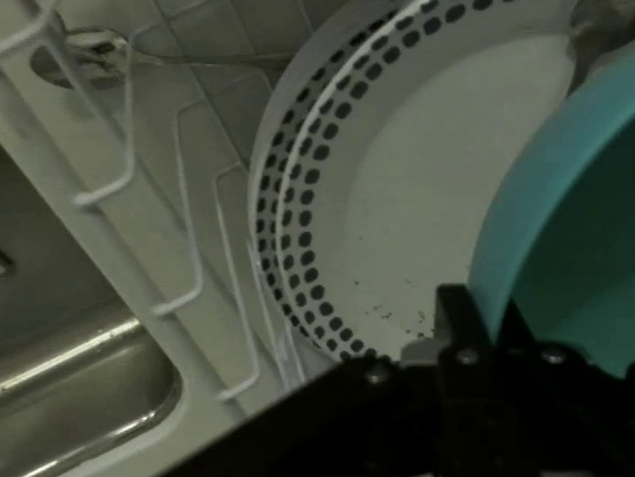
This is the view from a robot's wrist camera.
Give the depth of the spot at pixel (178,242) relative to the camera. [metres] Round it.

0.41

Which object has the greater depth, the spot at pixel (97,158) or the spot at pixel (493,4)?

spot at pixel (97,158)

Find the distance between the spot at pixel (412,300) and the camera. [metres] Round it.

0.36

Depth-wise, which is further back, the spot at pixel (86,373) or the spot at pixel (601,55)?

spot at pixel (86,373)

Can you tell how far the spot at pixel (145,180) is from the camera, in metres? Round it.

0.39

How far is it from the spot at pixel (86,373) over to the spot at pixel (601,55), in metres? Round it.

0.46

